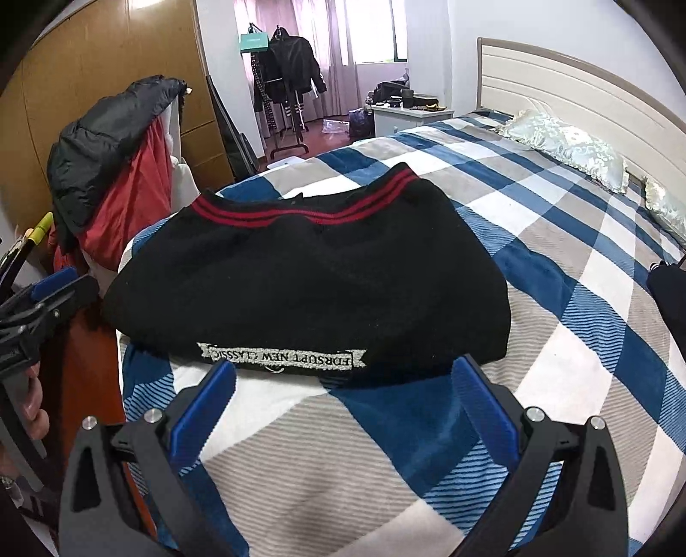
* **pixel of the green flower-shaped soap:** Not in the image
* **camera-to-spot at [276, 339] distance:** 0.261 metres
